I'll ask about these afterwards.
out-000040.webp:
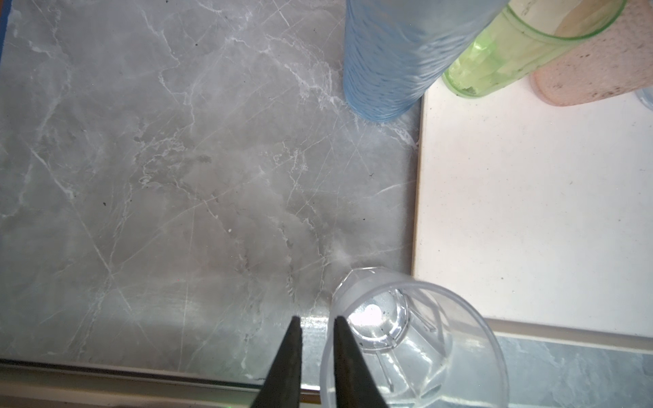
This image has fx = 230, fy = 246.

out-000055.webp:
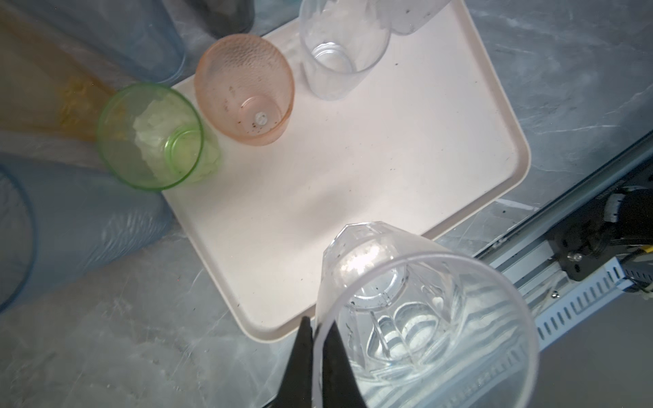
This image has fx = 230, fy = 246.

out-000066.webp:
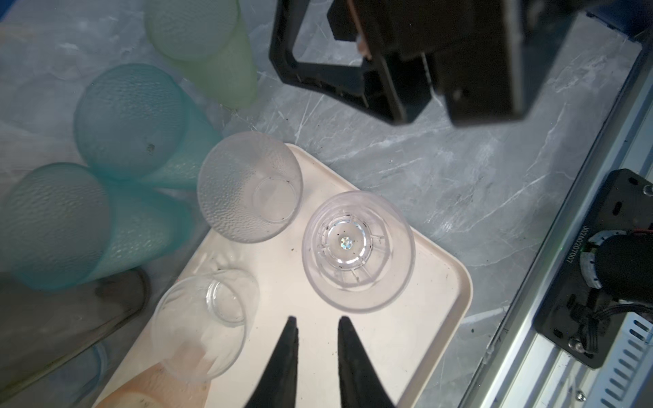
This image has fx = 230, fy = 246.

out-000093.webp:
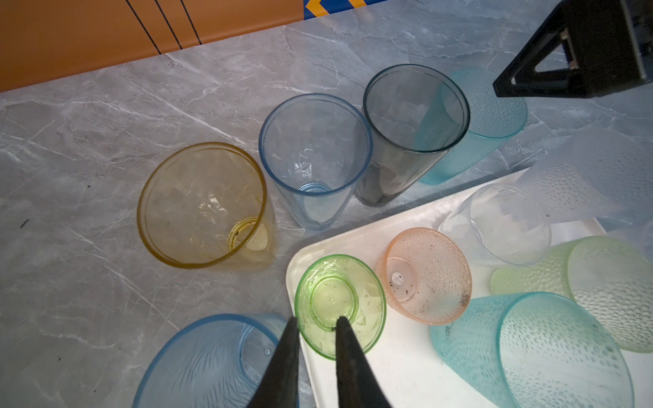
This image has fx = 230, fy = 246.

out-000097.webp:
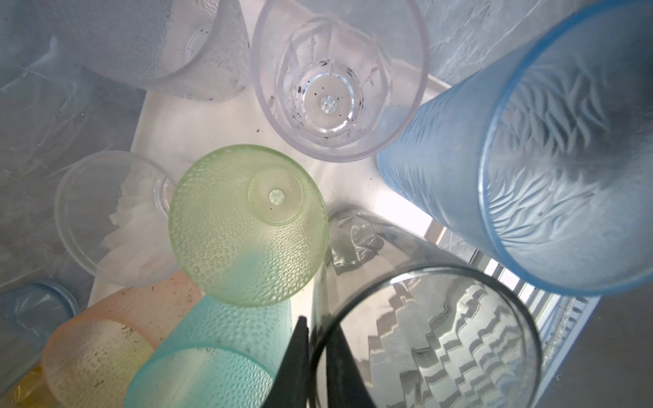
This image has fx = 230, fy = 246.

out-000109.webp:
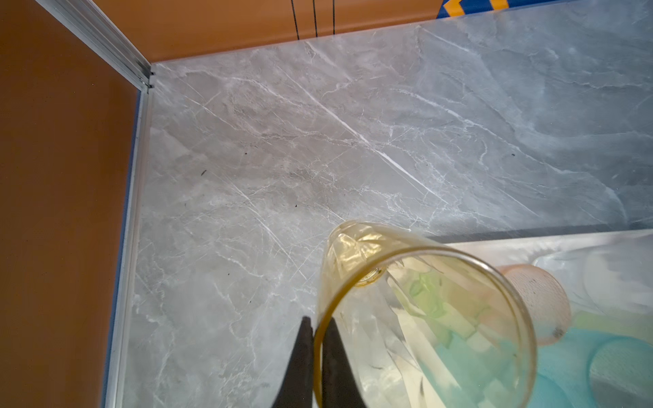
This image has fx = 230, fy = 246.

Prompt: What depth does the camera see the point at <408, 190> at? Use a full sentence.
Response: The point at <408, 190> lies at roughly 35.7 cm from the camera.

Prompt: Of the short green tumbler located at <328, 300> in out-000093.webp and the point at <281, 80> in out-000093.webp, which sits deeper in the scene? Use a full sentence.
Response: Out of the short green tumbler located at <328, 300> in out-000093.webp and the point at <281, 80> in out-000093.webp, the one further from the camera is the point at <281, 80> in out-000093.webp.

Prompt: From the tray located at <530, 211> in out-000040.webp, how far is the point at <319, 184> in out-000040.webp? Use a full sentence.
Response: Measured in 3D, the distance from the tray located at <530, 211> in out-000040.webp to the point at <319, 184> in out-000040.webp is 17.9 cm.

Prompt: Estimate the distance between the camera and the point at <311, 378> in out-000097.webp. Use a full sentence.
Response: From where the picture was taken, the point at <311, 378> in out-000097.webp is about 7.6 cm away.

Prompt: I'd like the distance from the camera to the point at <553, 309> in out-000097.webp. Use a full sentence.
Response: The scene depth at the point at <553, 309> in out-000097.webp is 24.3 cm.

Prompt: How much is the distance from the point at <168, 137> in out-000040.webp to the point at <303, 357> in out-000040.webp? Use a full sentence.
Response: The vector from the point at <168, 137> in out-000040.webp to the point at <303, 357> in out-000040.webp has a length of 21.4 cm.

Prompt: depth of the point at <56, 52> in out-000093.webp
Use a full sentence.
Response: The distance between the lens and the point at <56, 52> in out-000093.webp is 36.4 cm.

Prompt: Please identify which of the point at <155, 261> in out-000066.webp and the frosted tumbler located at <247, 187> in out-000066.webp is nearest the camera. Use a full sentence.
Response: Depth-wise, of the point at <155, 261> in out-000066.webp and the frosted tumbler located at <247, 187> in out-000066.webp, the nearer is the frosted tumbler located at <247, 187> in out-000066.webp.

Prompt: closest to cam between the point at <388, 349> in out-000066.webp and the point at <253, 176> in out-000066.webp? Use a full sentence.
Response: Weighing the point at <388, 349> in out-000066.webp against the point at <253, 176> in out-000066.webp for camera distance, the nearer is the point at <253, 176> in out-000066.webp.

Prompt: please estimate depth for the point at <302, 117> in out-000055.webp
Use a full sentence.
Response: Seen from the camera, the point at <302, 117> in out-000055.webp lies at a depth of 25.5 cm.

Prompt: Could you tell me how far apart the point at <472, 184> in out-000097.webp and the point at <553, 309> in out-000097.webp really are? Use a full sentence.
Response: The segment joining the point at <472, 184> in out-000097.webp and the point at <553, 309> in out-000097.webp has a length of 29.0 cm.

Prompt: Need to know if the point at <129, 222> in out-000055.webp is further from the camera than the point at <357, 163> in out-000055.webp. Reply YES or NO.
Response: NO.

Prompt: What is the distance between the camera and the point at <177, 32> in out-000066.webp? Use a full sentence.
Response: In camera coordinates, the point at <177, 32> in out-000066.webp has a depth of 18.3 cm.

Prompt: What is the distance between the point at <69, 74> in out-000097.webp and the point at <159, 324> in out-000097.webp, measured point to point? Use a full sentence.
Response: A straight line from the point at <69, 74> in out-000097.webp to the point at <159, 324> in out-000097.webp would be 20.4 cm long.

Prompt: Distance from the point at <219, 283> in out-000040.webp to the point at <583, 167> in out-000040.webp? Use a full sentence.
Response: The vector from the point at <583, 167> in out-000040.webp to the point at <219, 283> in out-000040.webp has a length of 32.2 cm.

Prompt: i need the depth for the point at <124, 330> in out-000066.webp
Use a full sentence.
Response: The scene depth at the point at <124, 330> in out-000066.webp is 25.6 cm.

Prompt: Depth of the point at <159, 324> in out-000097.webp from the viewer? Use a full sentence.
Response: The point at <159, 324> in out-000097.webp sits 14.9 cm from the camera.

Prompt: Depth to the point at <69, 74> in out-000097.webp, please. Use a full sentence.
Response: The depth of the point at <69, 74> in out-000097.webp is 18.8 cm.

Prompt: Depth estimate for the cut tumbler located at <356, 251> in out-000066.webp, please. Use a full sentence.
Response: In camera coordinates, the cut tumbler located at <356, 251> in out-000066.webp has a depth of 25.5 cm.

